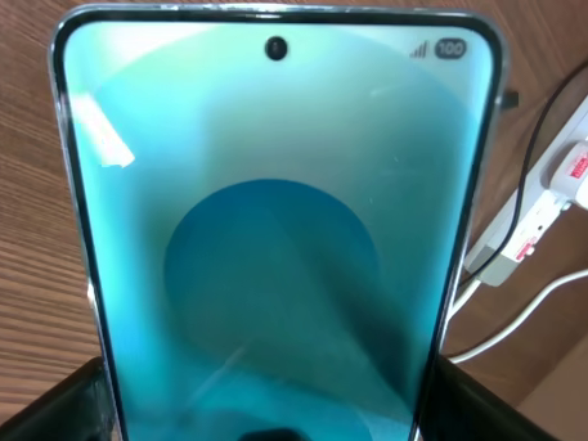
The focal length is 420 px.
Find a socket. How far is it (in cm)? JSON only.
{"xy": [556, 169], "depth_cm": 35.8}
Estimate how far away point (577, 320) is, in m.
0.61
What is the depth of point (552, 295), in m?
0.53
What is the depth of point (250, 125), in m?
0.07
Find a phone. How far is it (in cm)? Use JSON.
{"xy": [273, 244], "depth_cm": 7.8}
